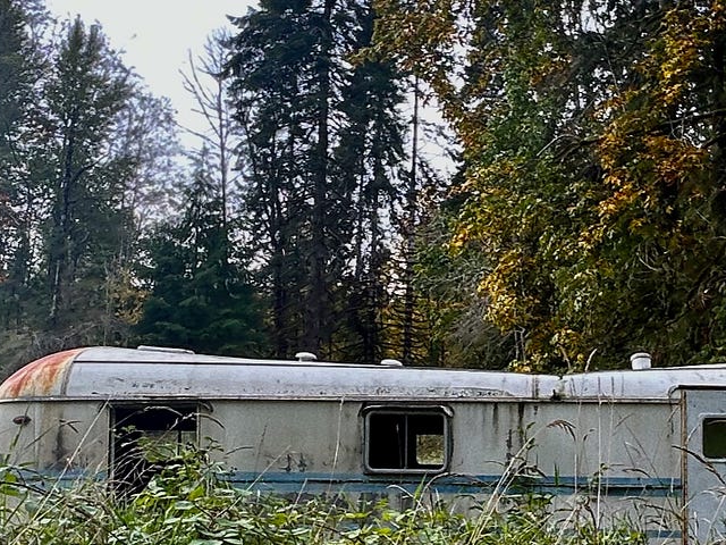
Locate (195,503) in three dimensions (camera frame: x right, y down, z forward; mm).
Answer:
(-579, 809, 4469)

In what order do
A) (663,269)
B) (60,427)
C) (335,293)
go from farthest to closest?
(335,293) → (663,269) → (60,427)

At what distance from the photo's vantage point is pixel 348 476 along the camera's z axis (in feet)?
29.1

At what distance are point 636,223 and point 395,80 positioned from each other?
15.9m

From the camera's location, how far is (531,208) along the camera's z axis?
1400cm

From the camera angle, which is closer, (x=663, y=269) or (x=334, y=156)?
(x=663, y=269)

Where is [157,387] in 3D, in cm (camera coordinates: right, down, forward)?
(-145, 82, 913)

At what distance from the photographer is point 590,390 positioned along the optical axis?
8790 millimetres

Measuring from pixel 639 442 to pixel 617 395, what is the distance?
1.18ft

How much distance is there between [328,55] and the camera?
27730 mm

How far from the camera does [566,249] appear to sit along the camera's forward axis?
1338cm

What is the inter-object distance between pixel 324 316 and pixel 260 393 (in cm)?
1674

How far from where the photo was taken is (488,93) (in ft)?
61.4

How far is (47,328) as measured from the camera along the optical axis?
2781 cm

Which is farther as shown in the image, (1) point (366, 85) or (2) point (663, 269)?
(1) point (366, 85)

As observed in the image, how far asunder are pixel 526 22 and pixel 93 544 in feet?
42.1

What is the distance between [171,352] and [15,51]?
72.2ft

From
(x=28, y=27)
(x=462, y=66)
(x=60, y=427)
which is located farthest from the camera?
(x=28, y=27)

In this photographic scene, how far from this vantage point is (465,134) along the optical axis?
734 inches

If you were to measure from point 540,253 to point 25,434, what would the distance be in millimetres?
6499

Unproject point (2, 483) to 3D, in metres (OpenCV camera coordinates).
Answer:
(-1.20, 0.71, 4.37)

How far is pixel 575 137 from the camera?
14517mm

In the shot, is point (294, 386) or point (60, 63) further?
point (60, 63)
